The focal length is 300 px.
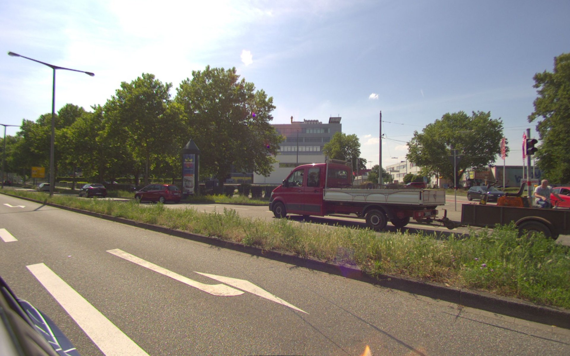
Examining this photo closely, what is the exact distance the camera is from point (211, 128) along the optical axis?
3715 cm

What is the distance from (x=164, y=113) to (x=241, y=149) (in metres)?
9.61

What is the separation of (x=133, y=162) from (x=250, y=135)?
58.7 ft

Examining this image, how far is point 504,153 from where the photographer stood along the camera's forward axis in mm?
64972

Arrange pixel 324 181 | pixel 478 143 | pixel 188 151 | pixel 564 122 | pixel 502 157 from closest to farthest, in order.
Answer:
1. pixel 324 181
2. pixel 188 151
3. pixel 564 122
4. pixel 502 157
5. pixel 478 143

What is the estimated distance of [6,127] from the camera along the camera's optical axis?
45.3 metres

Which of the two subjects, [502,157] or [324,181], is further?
[502,157]

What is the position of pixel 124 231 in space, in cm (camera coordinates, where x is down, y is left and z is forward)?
(154, 457, 865)

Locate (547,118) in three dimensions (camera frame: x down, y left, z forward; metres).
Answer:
(-9.54, -44.88, 49.87)

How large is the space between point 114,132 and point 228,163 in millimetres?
12127

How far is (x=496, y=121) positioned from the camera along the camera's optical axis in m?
79.4

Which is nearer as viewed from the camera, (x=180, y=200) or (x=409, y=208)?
(x=409, y=208)

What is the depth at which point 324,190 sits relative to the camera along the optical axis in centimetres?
1102

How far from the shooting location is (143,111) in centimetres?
2888

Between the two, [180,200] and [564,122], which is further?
[564,122]

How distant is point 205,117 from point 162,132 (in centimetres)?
657

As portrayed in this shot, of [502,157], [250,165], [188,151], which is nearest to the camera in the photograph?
[188,151]

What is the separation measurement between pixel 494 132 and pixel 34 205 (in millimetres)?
93914

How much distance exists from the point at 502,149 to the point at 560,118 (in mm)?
21012

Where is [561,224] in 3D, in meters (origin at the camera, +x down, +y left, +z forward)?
(1.00, -6.12, 6.45)

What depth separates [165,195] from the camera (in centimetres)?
2222

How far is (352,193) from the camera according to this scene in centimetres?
1012

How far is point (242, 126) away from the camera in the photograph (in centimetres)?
3802
